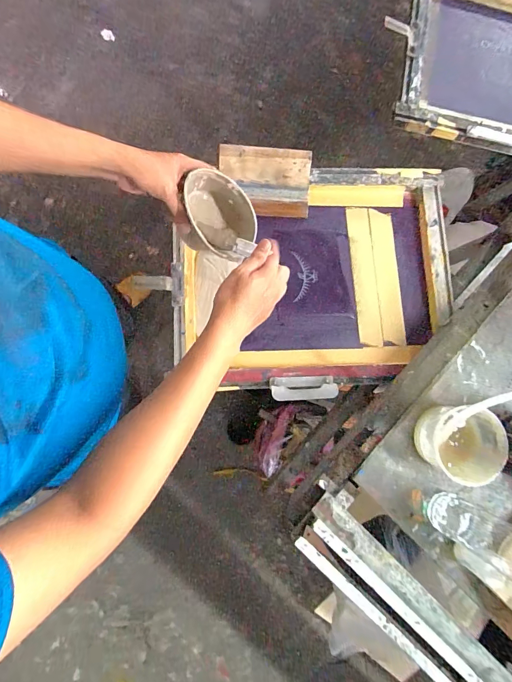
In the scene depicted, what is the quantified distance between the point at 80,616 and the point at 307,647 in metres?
0.834

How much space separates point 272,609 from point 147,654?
17.71 inches

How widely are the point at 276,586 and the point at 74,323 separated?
1.346m

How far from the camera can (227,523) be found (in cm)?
128.9

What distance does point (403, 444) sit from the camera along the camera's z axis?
1.887 ft

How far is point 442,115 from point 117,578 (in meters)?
1.629

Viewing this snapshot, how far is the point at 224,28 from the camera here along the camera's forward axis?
1.413m

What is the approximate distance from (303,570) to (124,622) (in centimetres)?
64.7

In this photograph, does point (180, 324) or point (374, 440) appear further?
point (180, 324)

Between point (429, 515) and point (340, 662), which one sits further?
point (340, 662)

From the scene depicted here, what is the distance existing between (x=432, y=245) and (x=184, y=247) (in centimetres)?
49.6

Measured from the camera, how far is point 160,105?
1480 millimetres

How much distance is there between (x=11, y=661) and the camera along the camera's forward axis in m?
1.147

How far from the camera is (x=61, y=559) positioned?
10.60 inches

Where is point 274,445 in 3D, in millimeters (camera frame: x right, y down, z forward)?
(57, 326, 1109)

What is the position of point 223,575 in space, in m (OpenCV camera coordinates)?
(-0.116, 0.844, 1.276)

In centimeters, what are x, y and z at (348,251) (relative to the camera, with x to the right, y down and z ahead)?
(18.8, -18.2, 72.0)

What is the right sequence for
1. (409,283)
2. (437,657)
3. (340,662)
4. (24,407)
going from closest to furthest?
1. (24,407)
2. (437,657)
3. (409,283)
4. (340,662)

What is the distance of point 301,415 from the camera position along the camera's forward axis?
44.42 inches

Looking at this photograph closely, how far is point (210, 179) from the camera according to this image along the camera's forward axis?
505mm

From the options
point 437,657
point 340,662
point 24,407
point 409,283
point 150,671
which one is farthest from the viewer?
point 340,662

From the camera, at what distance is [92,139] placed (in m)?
0.424
